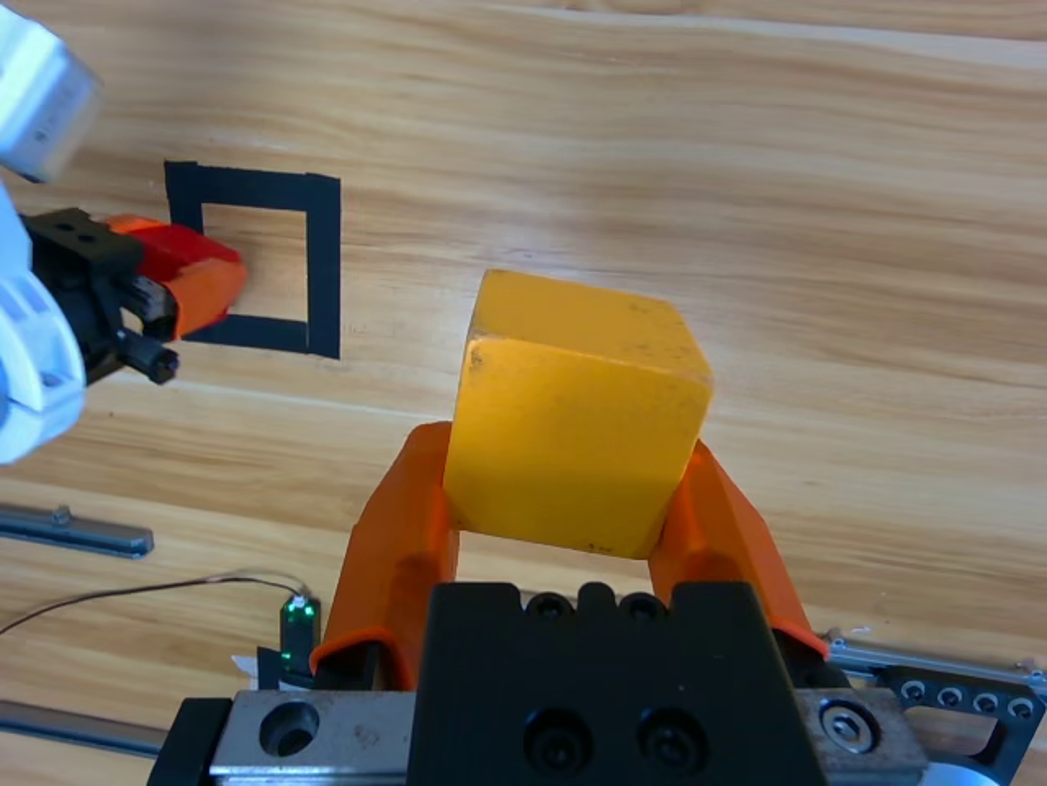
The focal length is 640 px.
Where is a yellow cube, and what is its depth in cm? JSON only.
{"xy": [586, 383], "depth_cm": 10.9}
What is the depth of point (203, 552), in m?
0.443
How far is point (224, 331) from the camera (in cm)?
38.3
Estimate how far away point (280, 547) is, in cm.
43.3
